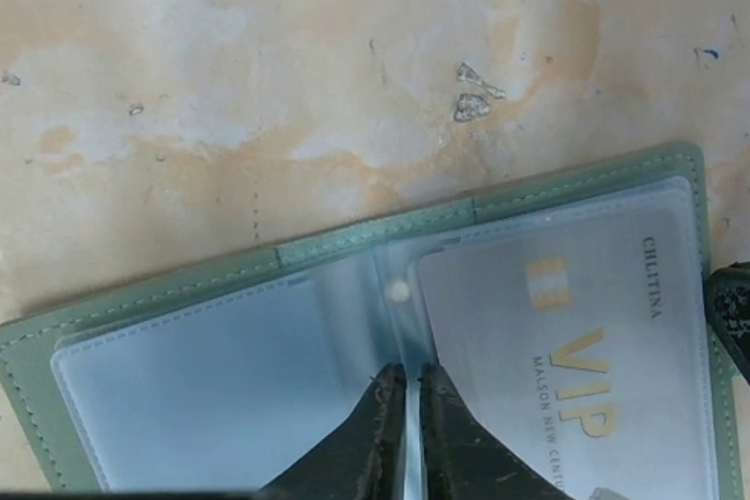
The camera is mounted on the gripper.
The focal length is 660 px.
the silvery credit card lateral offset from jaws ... right: 3.6 cm
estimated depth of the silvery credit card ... 15.7 cm
